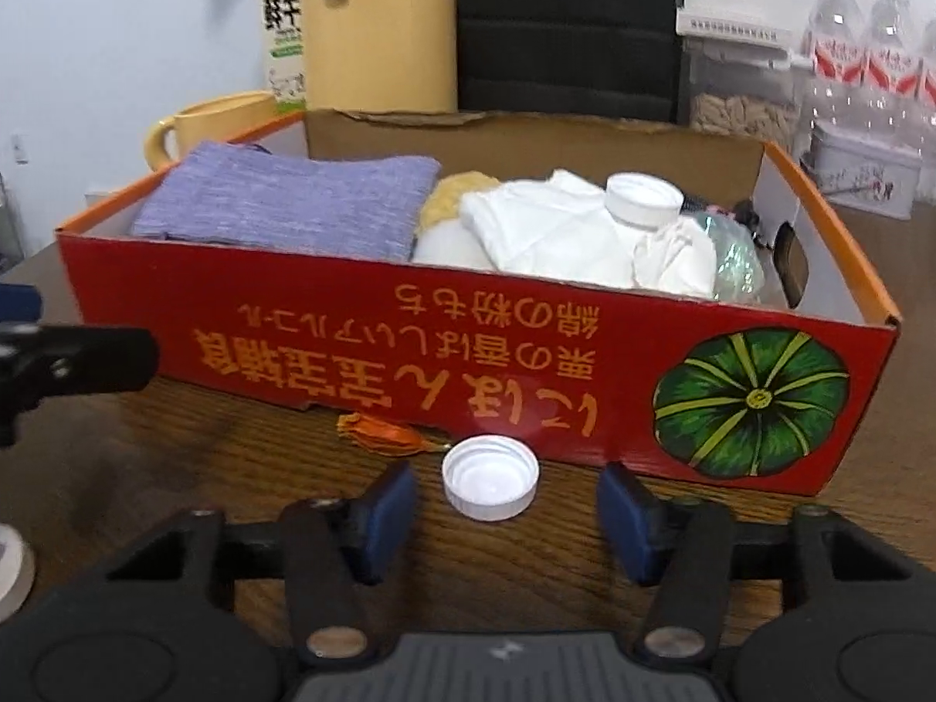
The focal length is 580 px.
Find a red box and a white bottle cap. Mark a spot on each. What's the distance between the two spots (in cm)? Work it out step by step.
Red box: at (431, 353), depth ≈ 17.4 cm
White bottle cap: at (490, 478), depth ≈ 17.4 cm
Offset across the image ≈ 4.3 cm
Depth offset = 17.4 - 17.4 = 0.0 cm
Straight-line distance = sqrt(offset across the image^2 + depth offset^2) = sqrt(4.3^2 + 0.0^2) = 4.3 cm
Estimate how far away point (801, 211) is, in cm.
23.6
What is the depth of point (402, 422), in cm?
19.6
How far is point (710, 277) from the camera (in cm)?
18.7
